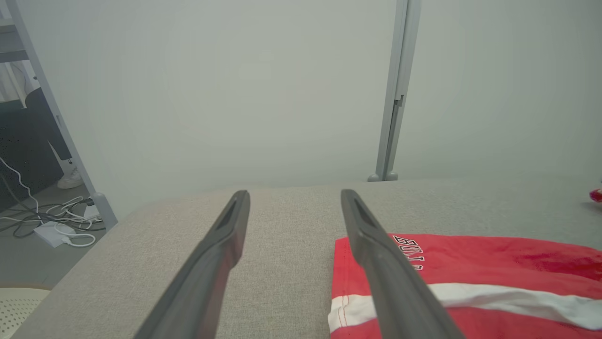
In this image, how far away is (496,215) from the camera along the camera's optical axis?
14.52 inches

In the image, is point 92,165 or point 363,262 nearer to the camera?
point 363,262

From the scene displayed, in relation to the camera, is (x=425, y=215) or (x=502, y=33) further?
(x=502, y=33)

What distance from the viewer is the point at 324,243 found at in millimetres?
323

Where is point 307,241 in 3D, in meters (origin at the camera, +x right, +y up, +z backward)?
(0.010, -0.090, -0.331)

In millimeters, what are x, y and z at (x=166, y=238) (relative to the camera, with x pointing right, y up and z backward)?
(-213, -94, -357)

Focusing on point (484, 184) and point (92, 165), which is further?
point (92, 165)

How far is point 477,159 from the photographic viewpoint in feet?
2.677

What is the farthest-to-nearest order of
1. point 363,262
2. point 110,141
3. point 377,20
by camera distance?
point 110,141 → point 377,20 → point 363,262

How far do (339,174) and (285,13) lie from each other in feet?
1.621

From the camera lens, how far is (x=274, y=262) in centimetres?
29.9

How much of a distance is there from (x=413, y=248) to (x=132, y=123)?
2.573 feet

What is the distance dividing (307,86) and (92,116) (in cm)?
63.3

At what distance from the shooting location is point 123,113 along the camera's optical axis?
2.125 feet

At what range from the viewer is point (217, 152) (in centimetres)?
72.4

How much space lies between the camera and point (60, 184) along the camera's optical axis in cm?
135.7

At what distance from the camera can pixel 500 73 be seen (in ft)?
2.260

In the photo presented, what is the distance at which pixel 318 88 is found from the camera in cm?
66.7

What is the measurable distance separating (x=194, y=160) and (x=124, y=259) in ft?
1.478

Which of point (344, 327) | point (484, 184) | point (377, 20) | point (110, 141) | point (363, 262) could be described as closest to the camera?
point (363, 262)

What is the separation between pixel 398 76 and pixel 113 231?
789 millimetres

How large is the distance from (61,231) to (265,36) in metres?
1.194

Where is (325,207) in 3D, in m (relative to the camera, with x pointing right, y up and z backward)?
(0.043, -0.051, -0.406)
